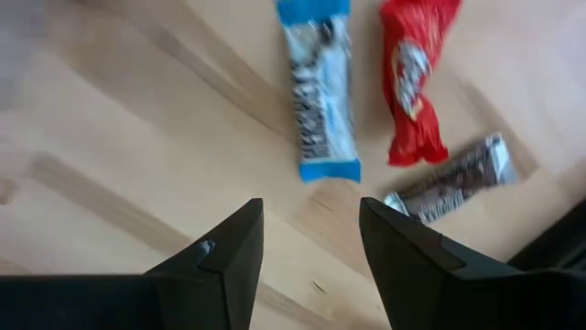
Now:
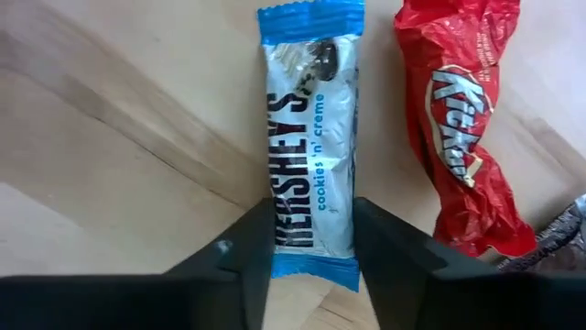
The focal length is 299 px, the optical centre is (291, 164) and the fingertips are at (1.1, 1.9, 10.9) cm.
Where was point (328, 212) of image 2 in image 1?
[336, 133]
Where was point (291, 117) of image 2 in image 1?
[307, 74]
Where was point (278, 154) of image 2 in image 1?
[300, 98]
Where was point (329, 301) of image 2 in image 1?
[317, 194]
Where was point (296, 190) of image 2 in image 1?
[314, 120]
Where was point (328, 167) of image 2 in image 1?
[334, 105]
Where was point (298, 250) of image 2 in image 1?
[319, 160]
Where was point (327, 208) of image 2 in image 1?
[335, 130]
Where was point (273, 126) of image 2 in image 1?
[295, 81]
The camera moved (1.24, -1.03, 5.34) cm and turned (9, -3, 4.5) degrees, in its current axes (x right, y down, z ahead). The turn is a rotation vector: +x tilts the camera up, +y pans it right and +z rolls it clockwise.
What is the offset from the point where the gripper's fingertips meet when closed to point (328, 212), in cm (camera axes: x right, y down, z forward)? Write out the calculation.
Same point in image 1: (336, 133)
Lens distortion: small
Without the rotation = (336, 133) rotated by (-9, 3, -4.5) degrees = (351, 176)
Shift in y = 176 − 212 = -36 px
Pixels from centre = 176 − 164 = 12 px
Depth = (focal length × move down − pixels from centre × move ahead) / shift = (299 × (-1.03) − 12 × 5.34) / (-36) = (-307.97 − 64.08) / (-36) = -372.05 / (-36) = 10.3 cm
Right of the camera = (x − centre x) × depth / focal length = (328 − 291) × 10.3 / 299 = 1.3 cm
Down from the camera = (y − centre y) × depth / focal length = (212 − 164) × 10.3 / 299 = 1.7 cm
Offset = (right, down, depth) − fingertips = (1.3, 1.7, 10.3) − (1.1, 1.9, 10.9) = (0.2, -0.2, -0.6) cm
Between the fingers? yes
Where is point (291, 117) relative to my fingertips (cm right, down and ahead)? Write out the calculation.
Same point in image 1: (307, 74)
Lens distortion: small
Without the rotation = (307, 74) rotated by (-9, 3, -4.5) degrees = (317, 121)
Shift in x = 317 − 291 = 26 px
Pixels from centre = 317 − 291 = 26 px
Depth = (focal length × move right − pixels from centre × move ahead) / shift = (299 × 1.24 − 26 × 5.34) / 26 = (370.76 − 138.84) / 26 = 231.92 / 26 = 8.9 cm
Right of the camera = (x − centre x) × depth / focal length = (291 − 291) × 8.9 / 299 = 0.0 cm
Down from the camera = (y − centre y) × depth / focal length = (117 − 164) × 8.9 / 299 = -1.4 cm
Offset = (right, down, depth) − fingertips = (0.0, -1.4, 8.9) − (1.1, 1.9, 10.9) = (-1.1, -3.3, -2.0) cm
Between the fingers? no
